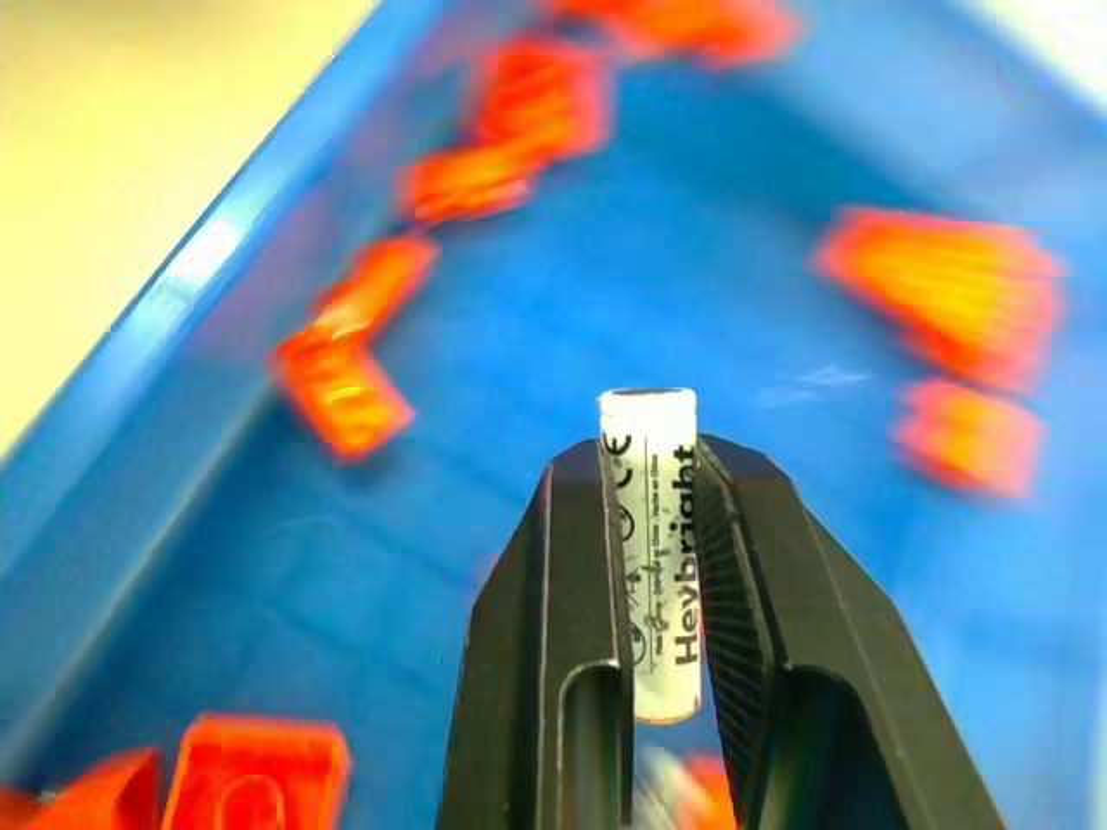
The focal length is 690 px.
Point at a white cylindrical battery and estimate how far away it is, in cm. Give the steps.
Location: (656, 554)
Opposite edges: (647, 391), (654, 723)
Size in the image = sqrt((654 - 647)^2 + (723 - 391)^2) = 332 px
True size ≈ 4.6 cm
Depth = focal length * true size / size in the image = 690 * 4.6 / 332 = 9.6 cm
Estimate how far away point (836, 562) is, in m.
0.066
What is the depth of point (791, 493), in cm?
7.5
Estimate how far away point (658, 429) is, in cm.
9.3
